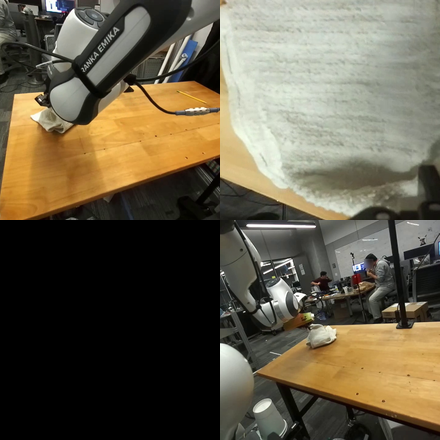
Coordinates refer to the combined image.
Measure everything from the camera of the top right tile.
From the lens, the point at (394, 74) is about 160mm away.
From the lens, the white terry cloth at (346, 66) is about 164mm away.
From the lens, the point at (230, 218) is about 2912mm away.
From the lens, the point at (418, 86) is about 159mm away.
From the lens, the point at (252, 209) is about 2710mm away.
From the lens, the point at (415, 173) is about 168mm away.
